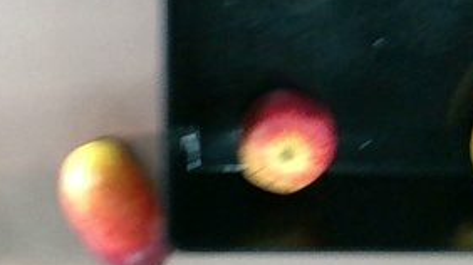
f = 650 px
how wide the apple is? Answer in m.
0.07 m.
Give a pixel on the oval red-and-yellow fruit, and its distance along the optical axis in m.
[113, 205], 0.49 m
